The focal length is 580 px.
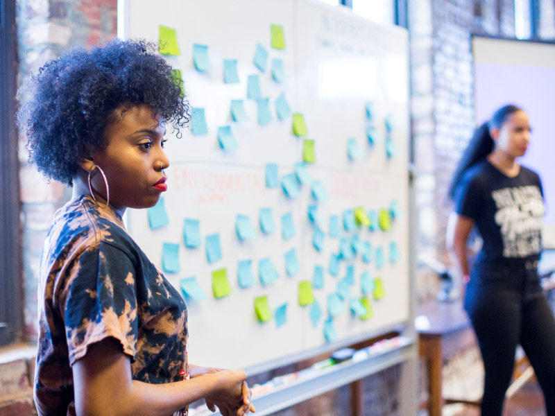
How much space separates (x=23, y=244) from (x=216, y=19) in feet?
2.71

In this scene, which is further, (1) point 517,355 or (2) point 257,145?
(1) point 517,355

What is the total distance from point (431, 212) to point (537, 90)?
1245mm

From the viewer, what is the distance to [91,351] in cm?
73

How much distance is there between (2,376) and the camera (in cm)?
143

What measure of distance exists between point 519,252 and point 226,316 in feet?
3.86

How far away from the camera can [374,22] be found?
225 cm

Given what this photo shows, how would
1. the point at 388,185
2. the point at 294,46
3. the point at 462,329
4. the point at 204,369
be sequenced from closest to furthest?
the point at 204,369 < the point at 294,46 < the point at 388,185 < the point at 462,329

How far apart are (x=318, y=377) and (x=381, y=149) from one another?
36.3 inches

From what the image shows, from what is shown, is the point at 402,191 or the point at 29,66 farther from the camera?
the point at 402,191

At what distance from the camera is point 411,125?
3.61m

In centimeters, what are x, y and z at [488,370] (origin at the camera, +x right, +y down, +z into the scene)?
(78, 60, 213)

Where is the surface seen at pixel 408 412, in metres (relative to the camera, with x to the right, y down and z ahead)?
(0.56, 0.87, 2.46)

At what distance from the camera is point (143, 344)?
87 cm

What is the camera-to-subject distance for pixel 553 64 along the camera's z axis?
4.05 m

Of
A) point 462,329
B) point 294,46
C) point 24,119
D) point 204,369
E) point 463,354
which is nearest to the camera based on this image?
point 24,119

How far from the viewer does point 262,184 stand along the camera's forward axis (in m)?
1.75

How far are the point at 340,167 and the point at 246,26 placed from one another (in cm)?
63

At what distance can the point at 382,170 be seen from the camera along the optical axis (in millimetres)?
2305

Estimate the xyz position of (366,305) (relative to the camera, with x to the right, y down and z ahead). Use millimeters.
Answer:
(340, 372, 2197)

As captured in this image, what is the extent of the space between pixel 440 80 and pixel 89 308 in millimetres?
3279

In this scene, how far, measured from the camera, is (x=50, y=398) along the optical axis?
2.79 ft

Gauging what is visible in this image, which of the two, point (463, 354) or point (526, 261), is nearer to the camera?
point (526, 261)
